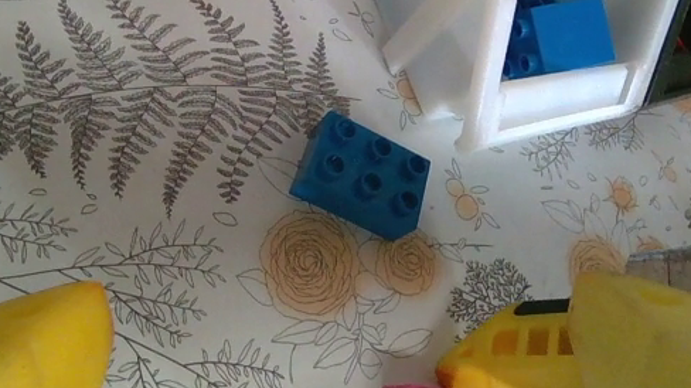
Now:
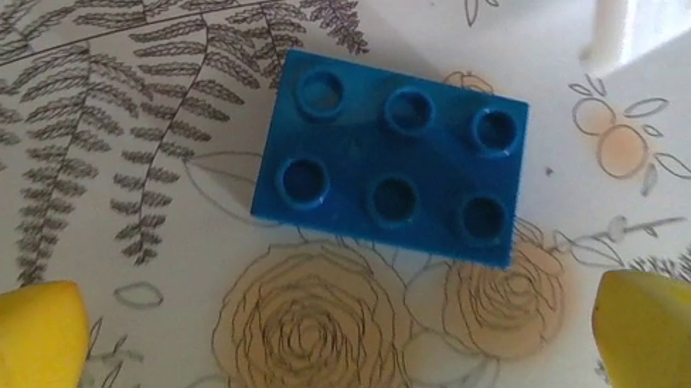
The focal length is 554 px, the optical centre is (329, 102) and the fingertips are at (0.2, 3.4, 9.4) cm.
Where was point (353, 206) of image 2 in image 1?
[353, 182]
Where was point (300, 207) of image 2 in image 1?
[333, 174]
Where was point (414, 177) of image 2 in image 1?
[381, 175]
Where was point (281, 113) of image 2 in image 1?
[324, 135]
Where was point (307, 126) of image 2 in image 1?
[338, 142]
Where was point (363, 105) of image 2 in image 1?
[363, 139]
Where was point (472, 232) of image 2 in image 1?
[405, 204]
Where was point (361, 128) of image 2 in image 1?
[361, 149]
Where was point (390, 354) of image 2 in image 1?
[347, 278]
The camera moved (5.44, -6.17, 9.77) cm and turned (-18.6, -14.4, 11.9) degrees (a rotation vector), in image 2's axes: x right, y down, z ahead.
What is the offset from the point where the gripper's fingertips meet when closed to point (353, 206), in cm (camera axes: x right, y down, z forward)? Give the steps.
In image 1: (353, 182)
Lens distortion: small
Without the rotation = (353, 182) rotated by (18.6, 14.4, -11.9) degrees = (496, -22)
Shift in y = -22 − 206 = -228 px
Pixels from centre = -22 − 102 = -124 px
Depth = (focal length × move down − pixels from centre × move ahead) ÷ shift = (554 × (-6.17) − (-124) × 9.77) ÷ (-228) = (-3418.18 − (-1211.48)) ÷ (-228) = -2206.7 ÷ (-228) = 9.7 cm
Right of the camera = (x − centre x) × depth ÷ focal length = (353 − 329) × 9.7 ÷ 554 = 0.4 cm
Down from the camera = (y − centre y) × depth ÷ focal length = (206 − 102) × 9.7 ÷ 554 = 1.8 cm
From the fingertips = (right, down, depth) − fingertips = (0.4, 1.8, 9.7) − (0.2, 3.4, 9.4) = (0.2, -1.6, 0.3) cm
Is that point where the fingertips would close? maybe
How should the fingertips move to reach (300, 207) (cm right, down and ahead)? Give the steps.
In image 1: (333, 174)
Lens distortion: small
Without the rotation = (333, 174) rotated by (18.6, 14.4, -11.9) degrees = (473, -26)
Shift in y = -26 − 207 = -233 px
Pixels from centre = -26 − 102 = -128 px
Depth = (focal length × move down − pixels from centre × move ahead) ÷ shift = (554 × (-6.17) − (-128) × 9.77) ÷ (-233) = (-3418.18 − (-1250.56)) ÷ (-233) = -2167.62 ÷ (-233) = 9.3 cm
Right of the camera = (x − centre x) × depth ÷ focal length = (300 − 329) × 9.3 ÷ 554 = -0.5 cm
Down from the camera = (y − centre y) × depth ÷ focal length = (207 − 102) × 9.3 ÷ 554 = 1.8 cm
From the fingertips = (right, down, depth) − fingertips = (-0.5, 1.8, 9.3) − (0.2, 3.4, 9.4) = (-0.7, -1.6, -0.1) cm
Is that point where the fingertips would close? maybe
